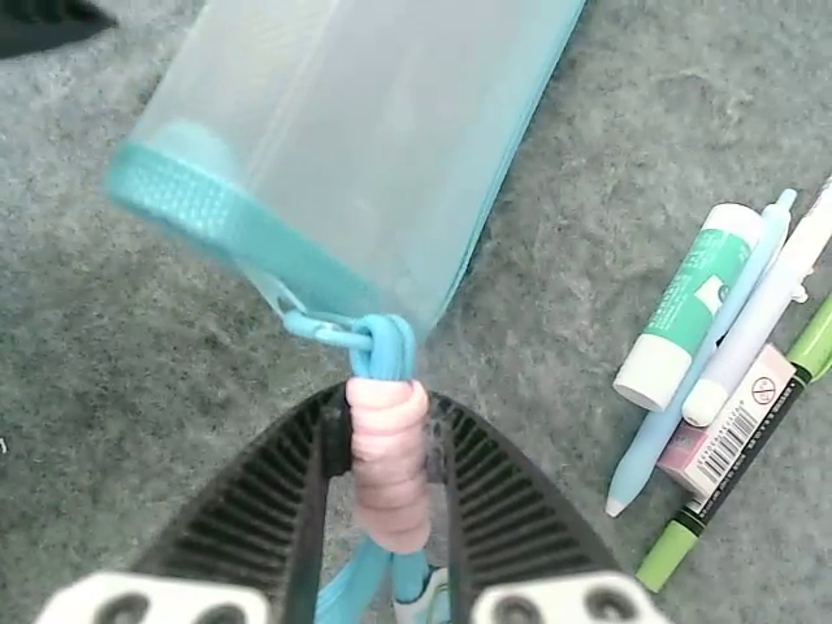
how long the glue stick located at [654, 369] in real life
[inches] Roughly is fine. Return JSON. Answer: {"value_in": 3}
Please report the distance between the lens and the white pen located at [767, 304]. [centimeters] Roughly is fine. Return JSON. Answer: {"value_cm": 22}
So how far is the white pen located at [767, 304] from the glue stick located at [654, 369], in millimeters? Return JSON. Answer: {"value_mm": 53}
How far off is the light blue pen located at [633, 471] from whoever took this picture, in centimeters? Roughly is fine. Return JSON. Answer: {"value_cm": 21}
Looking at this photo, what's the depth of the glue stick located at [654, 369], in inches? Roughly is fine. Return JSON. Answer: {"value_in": 8}
